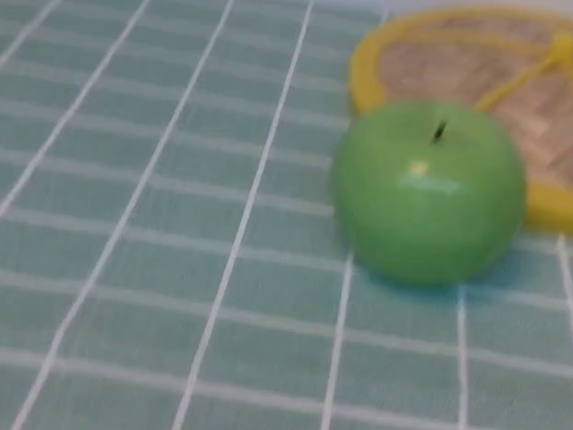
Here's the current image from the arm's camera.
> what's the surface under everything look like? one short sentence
It's a muted green surface, like a tablecloth, with a grid of white lines.
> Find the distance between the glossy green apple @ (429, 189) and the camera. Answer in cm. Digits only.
30.0
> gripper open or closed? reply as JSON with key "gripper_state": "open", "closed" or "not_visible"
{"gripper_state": "not_visible"}
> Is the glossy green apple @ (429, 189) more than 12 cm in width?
nope
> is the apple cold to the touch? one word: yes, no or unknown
unknown
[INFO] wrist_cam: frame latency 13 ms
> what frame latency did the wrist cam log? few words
13 ms
